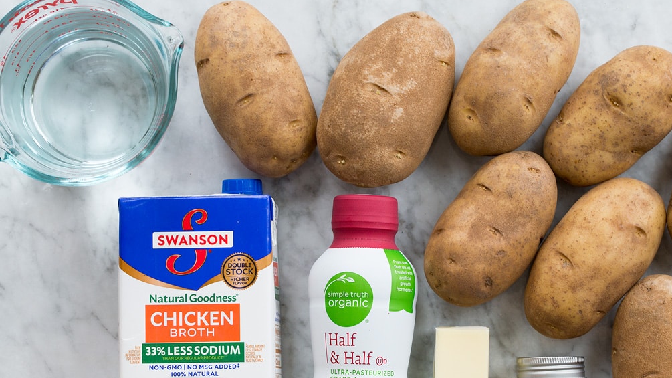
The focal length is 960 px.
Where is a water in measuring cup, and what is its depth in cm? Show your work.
Position in the image: (91, 102)
Endpoints: (31, 132), (150, 69)
Size in pixels = √((150 − 31)² + (132 − 69)²) = 135 px
Real size ≈ 8.6 cm
Distance from the camera = focal length × real size ÷ size in pixels = 960 × 8.6 ÷ 135 = 61.2 cm
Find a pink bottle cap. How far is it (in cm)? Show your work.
Position in the image: (365, 213)
Endpoints: (331, 211), (398, 213)
Size in pixels = √((398 − 331)² + (213 − 211)²) = 67 px
Real size ≈ 4.0 cm
Distance from the camera = focal length × real size ÷ size in pixels = 960 × 4.0 ÷ 67 = 57.3 cm
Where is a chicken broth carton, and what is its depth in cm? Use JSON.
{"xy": [200, 358], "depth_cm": 57.2}
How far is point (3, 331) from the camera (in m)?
0.629
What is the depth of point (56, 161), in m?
0.606
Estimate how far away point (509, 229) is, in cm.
58.0
